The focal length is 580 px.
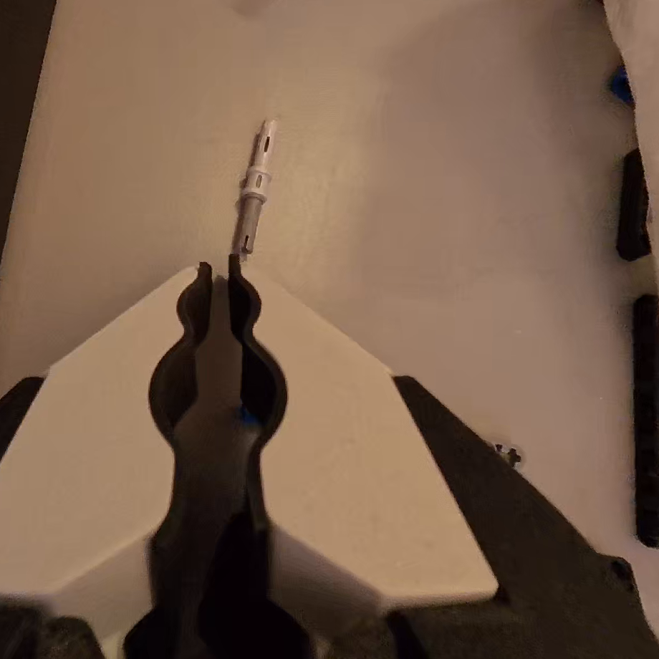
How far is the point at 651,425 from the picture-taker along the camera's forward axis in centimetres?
18.1

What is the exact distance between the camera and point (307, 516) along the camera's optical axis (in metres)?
0.073

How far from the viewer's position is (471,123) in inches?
7.64

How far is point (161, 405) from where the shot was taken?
0.090 m

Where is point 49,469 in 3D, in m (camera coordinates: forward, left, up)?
(0.072, 0.038, -0.019)

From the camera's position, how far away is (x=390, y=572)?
0.069 metres

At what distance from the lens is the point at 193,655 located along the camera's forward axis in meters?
0.130

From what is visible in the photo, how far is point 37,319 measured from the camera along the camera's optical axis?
0.135m

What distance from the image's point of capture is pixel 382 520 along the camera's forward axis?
0.244 ft

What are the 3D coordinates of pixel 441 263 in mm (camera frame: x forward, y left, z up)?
(178, -30, 19)

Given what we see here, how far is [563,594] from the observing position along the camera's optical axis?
7.0cm
